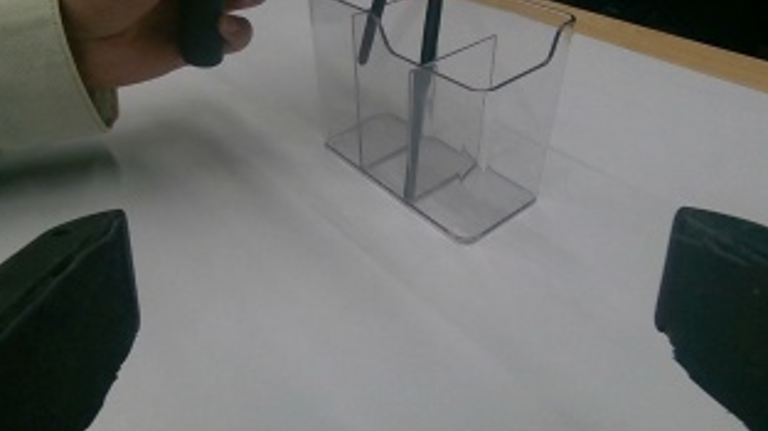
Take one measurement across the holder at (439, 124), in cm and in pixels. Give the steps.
Real size ≈ 12.9 cm
Edge pixels: (319, 81), (550, 129)
Apparent size = √((550 - 319)² + (129 - 81)²) = 236 px
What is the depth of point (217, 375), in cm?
21.9
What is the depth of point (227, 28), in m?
0.30
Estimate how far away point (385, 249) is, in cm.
27.0
